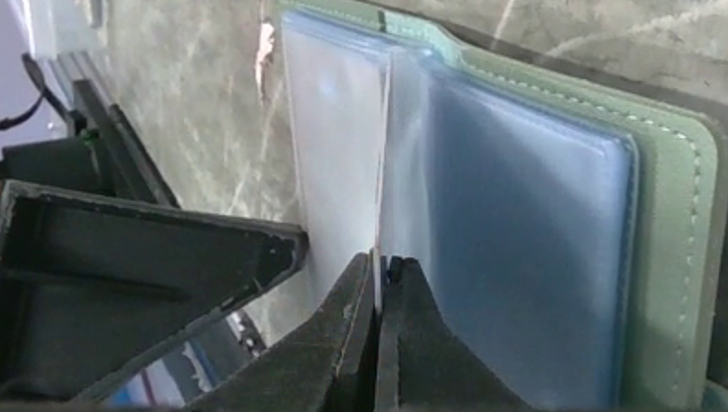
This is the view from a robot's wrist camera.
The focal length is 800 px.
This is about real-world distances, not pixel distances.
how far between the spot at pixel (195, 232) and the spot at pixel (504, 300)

~12 cm

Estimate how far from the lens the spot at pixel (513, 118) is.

~12 cm

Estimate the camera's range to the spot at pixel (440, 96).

~15 cm

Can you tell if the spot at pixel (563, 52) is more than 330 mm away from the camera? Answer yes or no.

no

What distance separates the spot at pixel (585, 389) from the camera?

~12 cm

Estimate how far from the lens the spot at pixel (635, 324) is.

~11 cm

